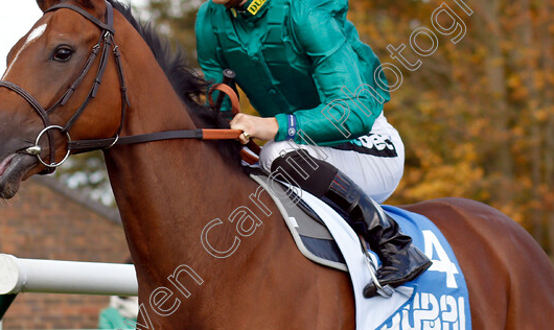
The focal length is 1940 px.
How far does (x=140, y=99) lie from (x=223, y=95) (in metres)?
1.04

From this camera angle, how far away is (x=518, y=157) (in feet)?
109

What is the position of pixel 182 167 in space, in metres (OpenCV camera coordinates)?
(-0.32, 0.01, 6.63)

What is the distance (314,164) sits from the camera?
23.8ft

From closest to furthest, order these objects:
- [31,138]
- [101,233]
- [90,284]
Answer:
[31,138] < [90,284] < [101,233]

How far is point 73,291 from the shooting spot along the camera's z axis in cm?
684

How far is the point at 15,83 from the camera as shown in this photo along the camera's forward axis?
6010 millimetres

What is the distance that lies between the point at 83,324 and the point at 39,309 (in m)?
0.59

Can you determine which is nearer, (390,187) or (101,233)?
(390,187)

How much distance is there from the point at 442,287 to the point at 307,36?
1155mm

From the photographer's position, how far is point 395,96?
32.7 metres

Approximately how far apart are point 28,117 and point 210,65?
233 cm

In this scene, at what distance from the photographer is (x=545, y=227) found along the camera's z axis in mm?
32455

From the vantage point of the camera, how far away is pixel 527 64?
1228 inches

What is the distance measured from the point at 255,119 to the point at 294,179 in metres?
0.34

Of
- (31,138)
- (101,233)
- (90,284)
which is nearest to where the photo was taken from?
(31,138)

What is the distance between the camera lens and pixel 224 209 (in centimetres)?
680

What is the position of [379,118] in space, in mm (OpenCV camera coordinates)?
(448, -203, 8445)

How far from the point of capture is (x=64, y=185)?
24.8m

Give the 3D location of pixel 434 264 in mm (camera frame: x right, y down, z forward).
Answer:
(625, 397, 7730)

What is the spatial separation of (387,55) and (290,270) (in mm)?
25659

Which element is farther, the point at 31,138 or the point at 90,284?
the point at 90,284

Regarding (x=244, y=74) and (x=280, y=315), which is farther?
(x=244, y=74)
